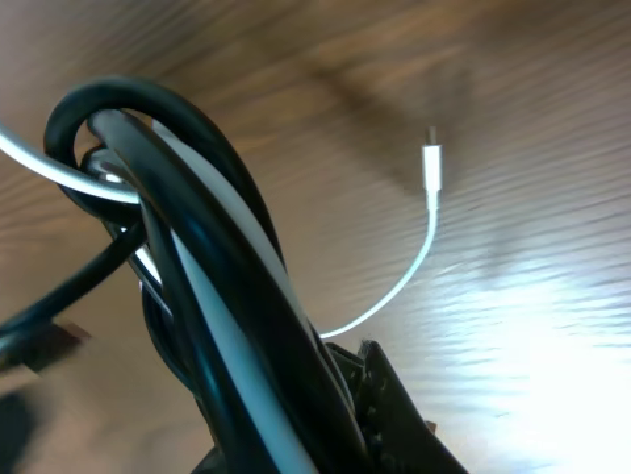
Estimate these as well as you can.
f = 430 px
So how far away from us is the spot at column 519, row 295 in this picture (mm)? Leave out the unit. 191
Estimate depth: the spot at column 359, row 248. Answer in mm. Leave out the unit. 224
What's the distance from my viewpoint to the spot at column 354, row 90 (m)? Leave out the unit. 0.200
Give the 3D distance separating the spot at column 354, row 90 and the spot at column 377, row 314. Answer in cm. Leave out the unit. 11.5
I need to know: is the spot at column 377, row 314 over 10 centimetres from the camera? Yes.
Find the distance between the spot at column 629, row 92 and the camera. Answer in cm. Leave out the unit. 15.1
